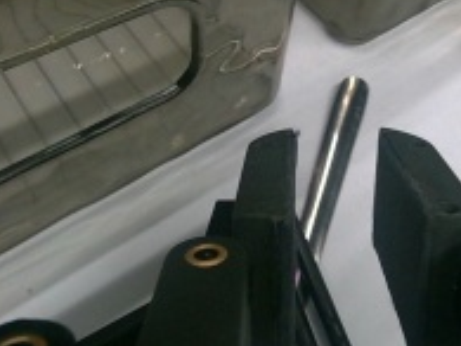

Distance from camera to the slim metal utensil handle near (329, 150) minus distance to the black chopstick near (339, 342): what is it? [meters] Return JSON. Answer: {"value_m": 0.027}
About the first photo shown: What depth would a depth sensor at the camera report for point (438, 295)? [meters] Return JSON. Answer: {"value_m": 0.072}
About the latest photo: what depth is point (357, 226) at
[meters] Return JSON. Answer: {"value_m": 0.147}
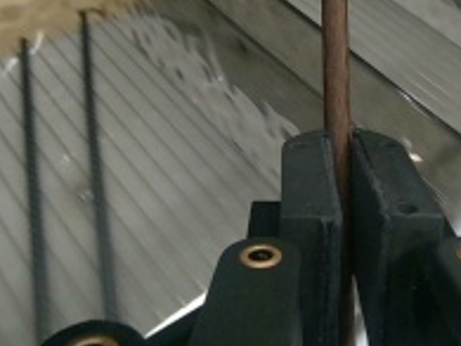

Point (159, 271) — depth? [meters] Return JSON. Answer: {"value_m": 0.230}
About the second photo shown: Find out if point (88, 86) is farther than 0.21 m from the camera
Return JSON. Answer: {"value": true}
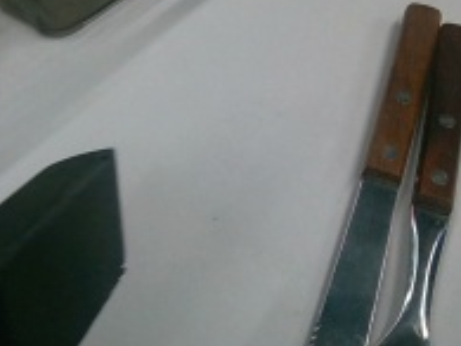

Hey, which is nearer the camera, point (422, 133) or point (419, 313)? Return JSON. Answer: {"value": "point (419, 313)"}
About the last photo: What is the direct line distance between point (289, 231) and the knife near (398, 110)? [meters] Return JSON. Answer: {"value_m": 0.061}
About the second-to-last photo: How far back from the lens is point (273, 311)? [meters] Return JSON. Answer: {"value_m": 0.062}
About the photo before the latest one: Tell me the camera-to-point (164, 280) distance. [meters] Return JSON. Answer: {"value_m": 0.227}
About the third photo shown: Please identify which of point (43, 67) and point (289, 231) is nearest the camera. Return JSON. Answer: {"value": "point (289, 231)"}
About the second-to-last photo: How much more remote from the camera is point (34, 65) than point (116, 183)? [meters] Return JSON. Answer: {"value_m": 0.044}
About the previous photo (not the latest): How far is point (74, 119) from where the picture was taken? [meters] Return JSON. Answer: {"value_m": 0.277}
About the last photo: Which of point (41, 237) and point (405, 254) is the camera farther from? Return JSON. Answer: {"value": "point (405, 254)"}
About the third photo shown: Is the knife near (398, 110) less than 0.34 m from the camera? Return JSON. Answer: {"value": true}
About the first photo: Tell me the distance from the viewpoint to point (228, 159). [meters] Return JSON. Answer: {"value_m": 0.157}
